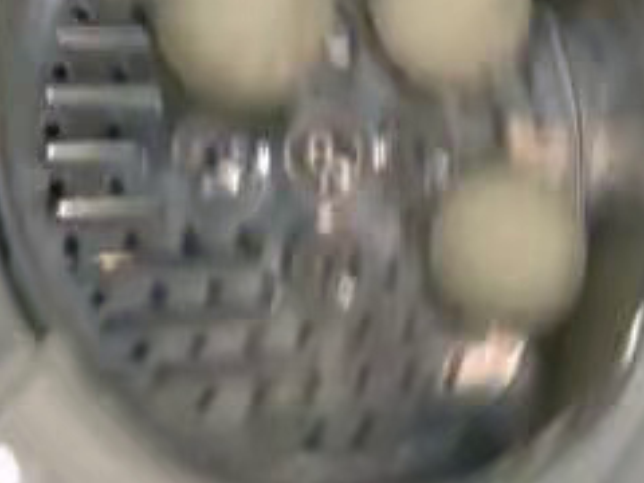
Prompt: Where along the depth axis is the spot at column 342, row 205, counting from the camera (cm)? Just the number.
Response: 40.6

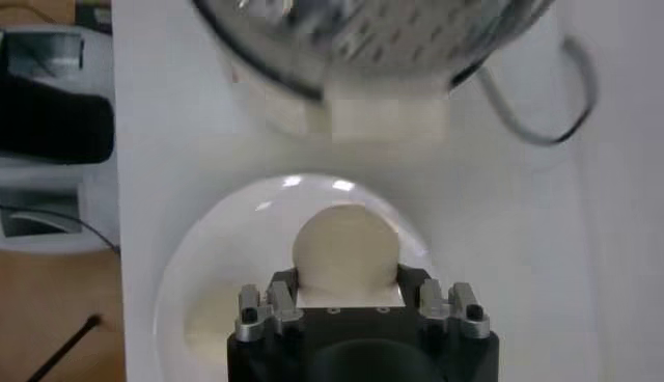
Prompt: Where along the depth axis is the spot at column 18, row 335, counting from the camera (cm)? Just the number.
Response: 96.9

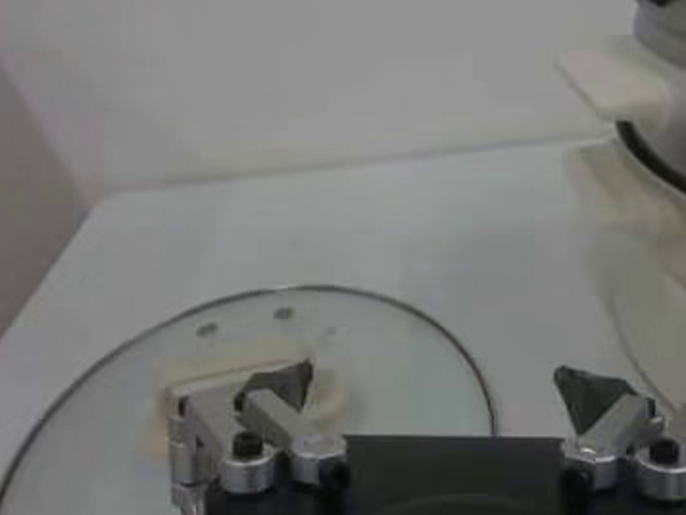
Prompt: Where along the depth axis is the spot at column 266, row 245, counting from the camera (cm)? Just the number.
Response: 55.6

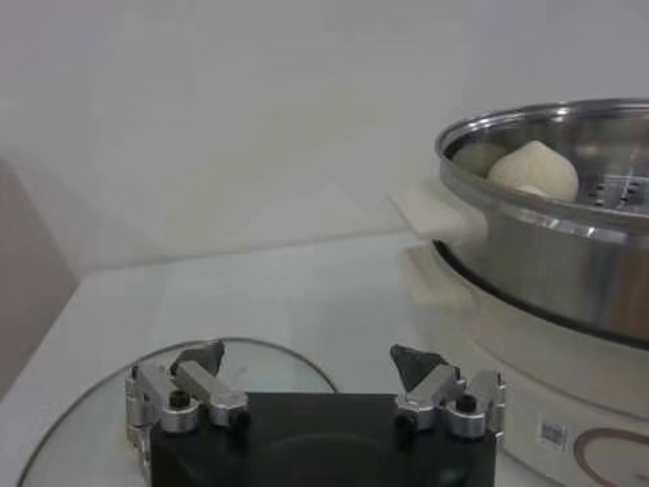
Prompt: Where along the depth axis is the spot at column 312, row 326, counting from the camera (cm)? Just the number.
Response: 50.3

